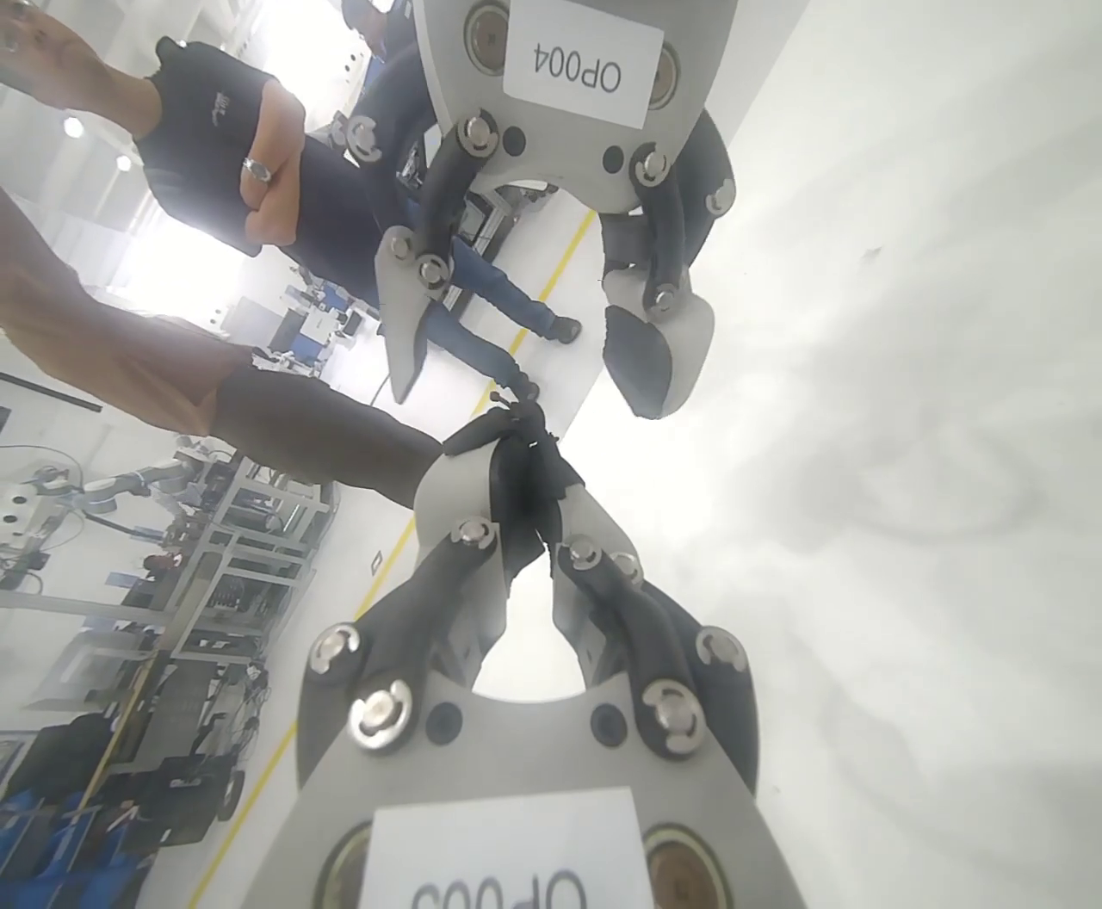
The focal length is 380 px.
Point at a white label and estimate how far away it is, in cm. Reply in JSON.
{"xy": [575, 58], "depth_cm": 8.8}
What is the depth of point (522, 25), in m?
0.084
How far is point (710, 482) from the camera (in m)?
0.256
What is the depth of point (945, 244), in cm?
21.0
